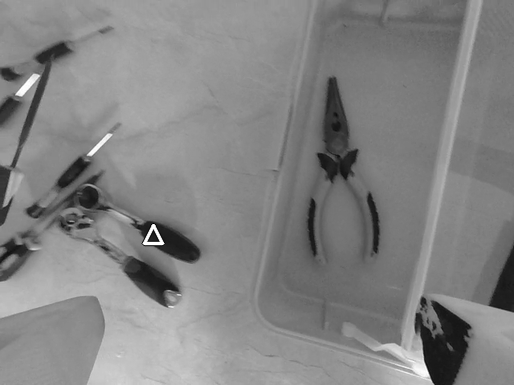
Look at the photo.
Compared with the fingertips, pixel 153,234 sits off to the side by 0.098 meters to the left.
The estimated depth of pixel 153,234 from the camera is 0.302 meters.
